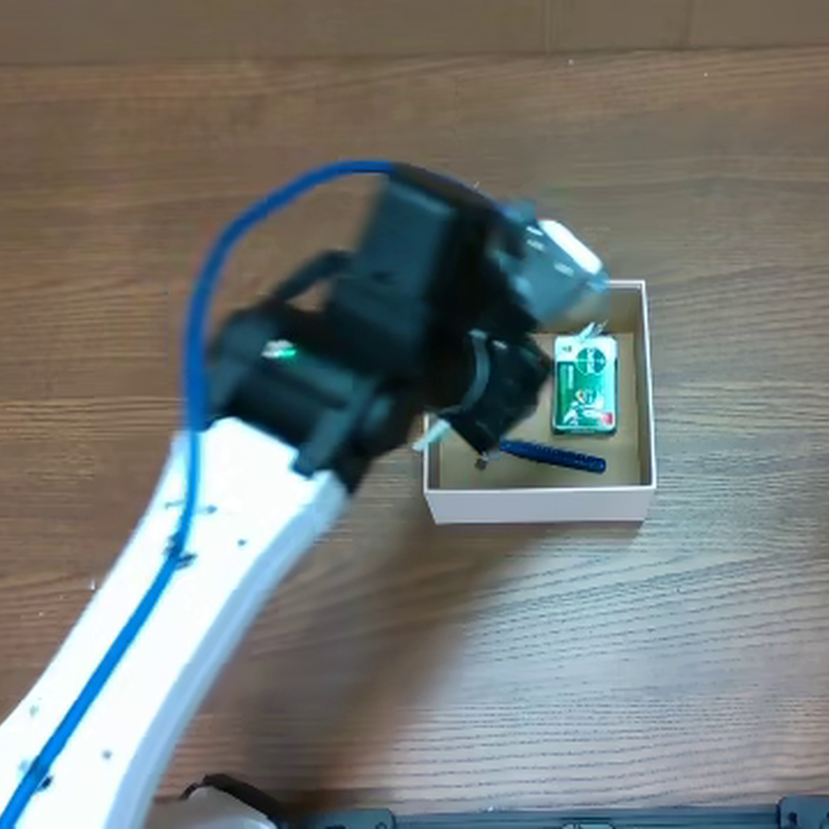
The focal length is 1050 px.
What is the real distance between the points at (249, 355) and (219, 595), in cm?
10.0
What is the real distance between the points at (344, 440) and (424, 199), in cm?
11.9
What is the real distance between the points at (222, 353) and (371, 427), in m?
0.070
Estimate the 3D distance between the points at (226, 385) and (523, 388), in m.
0.202
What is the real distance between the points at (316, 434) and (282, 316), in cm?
5.8
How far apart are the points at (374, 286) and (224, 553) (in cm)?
14.3
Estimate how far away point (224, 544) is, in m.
0.416
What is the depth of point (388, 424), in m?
0.455
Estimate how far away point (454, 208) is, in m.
0.479
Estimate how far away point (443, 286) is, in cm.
50.4
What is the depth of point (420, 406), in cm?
49.0
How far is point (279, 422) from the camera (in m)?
0.431
